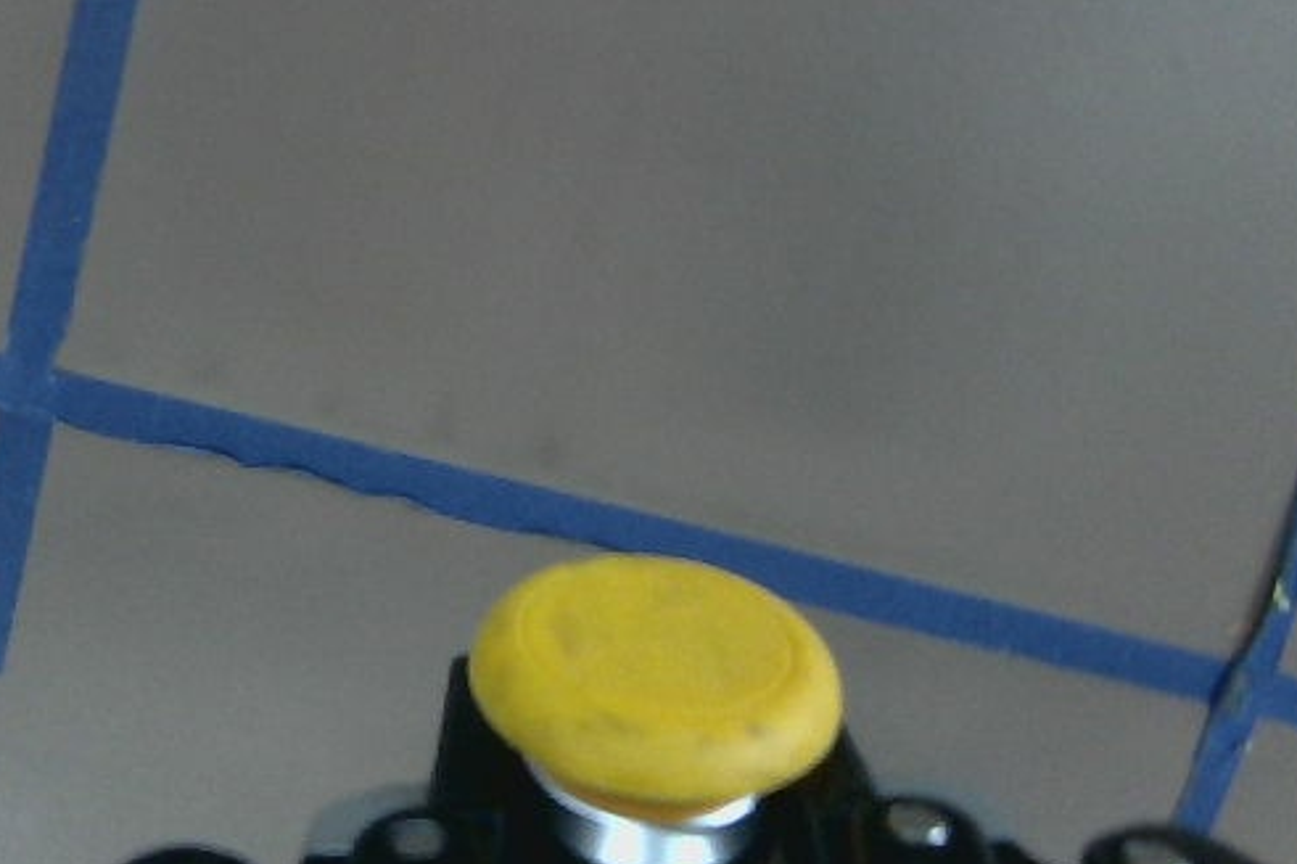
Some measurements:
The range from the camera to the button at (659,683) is 5 in.
